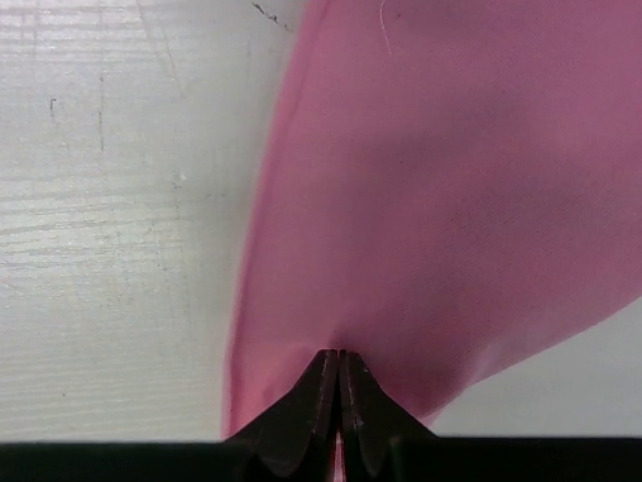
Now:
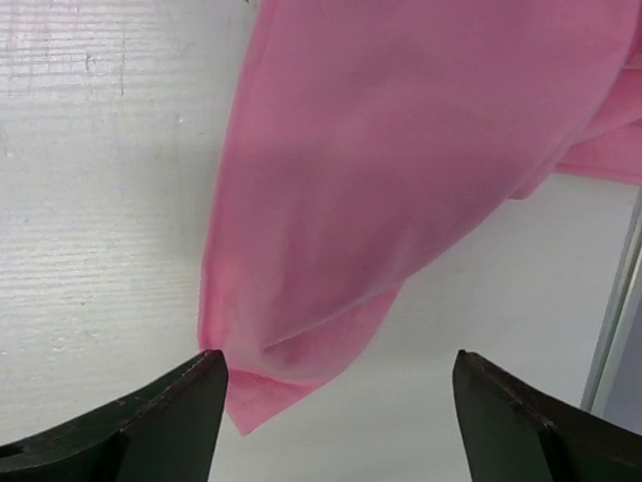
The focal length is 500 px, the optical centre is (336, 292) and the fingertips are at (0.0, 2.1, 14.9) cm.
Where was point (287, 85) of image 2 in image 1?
[328, 137]
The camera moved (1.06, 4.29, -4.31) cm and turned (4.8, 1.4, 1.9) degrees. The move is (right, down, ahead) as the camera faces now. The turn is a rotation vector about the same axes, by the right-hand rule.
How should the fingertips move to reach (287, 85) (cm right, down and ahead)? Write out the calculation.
Match in image 1: (328, 137)
Lens distortion: small
Corrected for the turn = (328, 137) rotated by (-4.8, -1.4, -1.9) degrees = (312, 182)
Disparity in y = 182 − 85 = 97 px
Pixels from centre = 182 − 292 = -110 px
Depth = (focal length × move down − pixels from centre × move ahead) / disparity = (500 × 4.29 − (-110) × (-4.31)) / 97 = (2145 − 474.1) / 97 = 1670.9 / 97 = 17.2 cm
Right of the camera = (x − centre x) × depth / focal length = (287 − 336) × 17.2 / 500 = -1.7 cm
Down from the camera = (y − centre y) × depth / focal length = (85 − 292) × 17.2 / 500 = -7.1 cm
From the fingertips = (right, down, depth) − fingertips = (-1.7, -7.1, 17.2) − (0.0, 2.1, 14.9) = (-1.7, -9.2, 2.3) cm
If I closed now, would that point be between the fingertips? no
